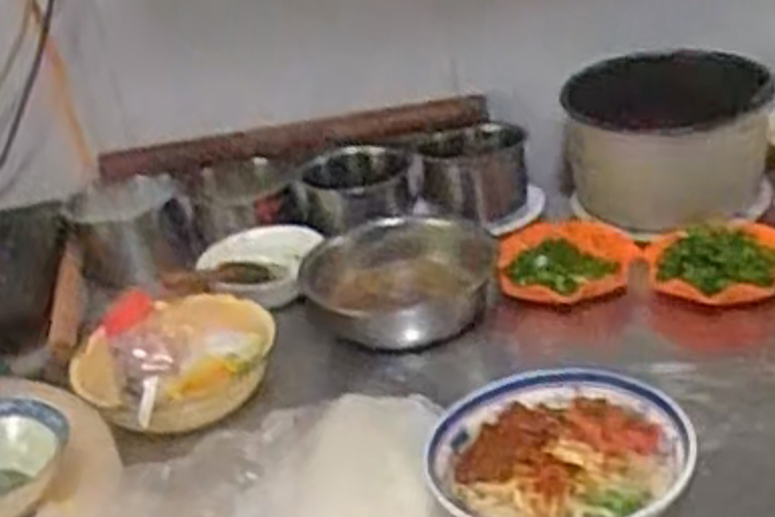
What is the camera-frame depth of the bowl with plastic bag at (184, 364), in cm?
111.7
